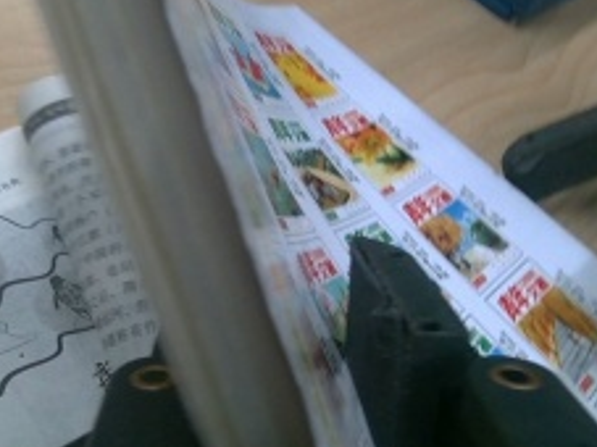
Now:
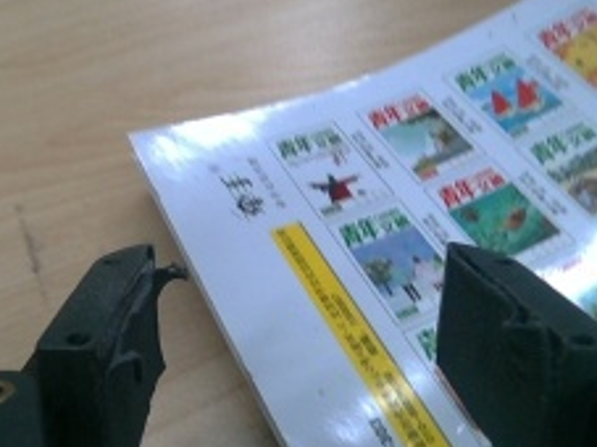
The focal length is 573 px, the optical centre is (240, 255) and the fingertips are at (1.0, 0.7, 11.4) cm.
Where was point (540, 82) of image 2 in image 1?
[263, 69]
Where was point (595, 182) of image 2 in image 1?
[318, 180]
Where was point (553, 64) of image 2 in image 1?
[269, 62]
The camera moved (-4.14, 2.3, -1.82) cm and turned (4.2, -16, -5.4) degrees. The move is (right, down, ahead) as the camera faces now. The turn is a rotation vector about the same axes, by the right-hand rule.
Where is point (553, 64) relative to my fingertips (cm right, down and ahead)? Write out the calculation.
Match in image 1: (269, 62)
Lens distortion: small
Without the rotation = (269, 62) rotated by (-4.2, 16, 5.4) degrees = (451, 109)
Shift in x = 451 - 553 = -102 px
Pixels from centre = 451 - 240 = 211 px
Depth = (focal length * move right - pixels from centre * move ahead) / shift = (573 * (-4.14) - 211 * (-1.82)) / (-102) = (-2372.22 - (-384.02)) / (-102) = -1988.2 / (-102) = 19.5 cm
Right of the camera ~ 10.8 cm
Down from the camera ~ -6.6 cm
From the fingertips = (right, down, depth) - fingertips = (10.8, -6.6, 19.5) - (1.0, 0.7, 11.4) = (9.8, -7.3, 8.1) cm
Would closing now pinch that exact spot? no
